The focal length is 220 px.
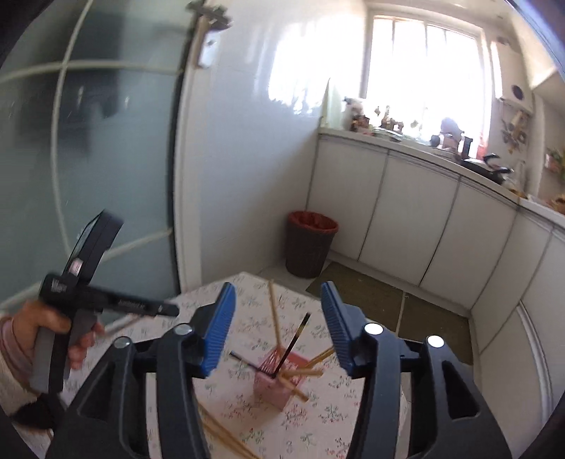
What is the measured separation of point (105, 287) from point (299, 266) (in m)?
0.914

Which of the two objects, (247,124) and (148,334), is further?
(247,124)

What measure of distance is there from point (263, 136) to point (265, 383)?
788mm

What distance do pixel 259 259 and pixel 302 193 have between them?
0.445 meters

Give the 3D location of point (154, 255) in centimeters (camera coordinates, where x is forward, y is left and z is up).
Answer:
(46.2, 30.1, -5.4)

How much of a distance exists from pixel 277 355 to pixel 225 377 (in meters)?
0.128

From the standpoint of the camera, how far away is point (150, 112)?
1.077 feet

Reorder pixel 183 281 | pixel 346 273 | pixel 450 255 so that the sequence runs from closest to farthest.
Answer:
pixel 183 281 < pixel 450 255 < pixel 346 273

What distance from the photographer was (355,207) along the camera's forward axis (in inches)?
44.88

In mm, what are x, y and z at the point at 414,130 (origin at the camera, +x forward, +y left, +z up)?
(1278, -1028, 782)

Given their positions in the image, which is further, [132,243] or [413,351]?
[132,243]

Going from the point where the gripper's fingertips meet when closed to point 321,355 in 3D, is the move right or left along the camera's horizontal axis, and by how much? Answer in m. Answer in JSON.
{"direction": "right", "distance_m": 0.067}

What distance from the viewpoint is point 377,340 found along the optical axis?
67 mm

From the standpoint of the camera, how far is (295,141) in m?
0.969

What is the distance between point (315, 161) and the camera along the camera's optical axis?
1.197 metres

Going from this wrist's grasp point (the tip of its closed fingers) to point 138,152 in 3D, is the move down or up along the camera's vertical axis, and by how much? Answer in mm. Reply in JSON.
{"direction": "up", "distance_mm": 197}

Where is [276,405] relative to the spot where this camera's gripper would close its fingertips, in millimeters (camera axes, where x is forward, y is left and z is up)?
(175, 6, -277)

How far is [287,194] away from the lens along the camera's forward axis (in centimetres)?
109.3

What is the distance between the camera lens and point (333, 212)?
4.022 feet

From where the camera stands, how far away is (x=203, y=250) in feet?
2.455

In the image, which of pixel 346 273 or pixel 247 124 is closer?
pixel 247 124

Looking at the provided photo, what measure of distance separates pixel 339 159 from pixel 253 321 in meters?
0.954

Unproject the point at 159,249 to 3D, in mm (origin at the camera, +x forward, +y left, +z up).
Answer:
(468, 290, -38)

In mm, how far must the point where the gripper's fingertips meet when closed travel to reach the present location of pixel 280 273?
1044

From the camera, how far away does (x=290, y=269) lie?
1177 mm

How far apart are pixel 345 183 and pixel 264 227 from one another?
0.505 m

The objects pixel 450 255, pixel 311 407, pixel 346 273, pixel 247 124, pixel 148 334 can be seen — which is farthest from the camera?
pixel 346 273
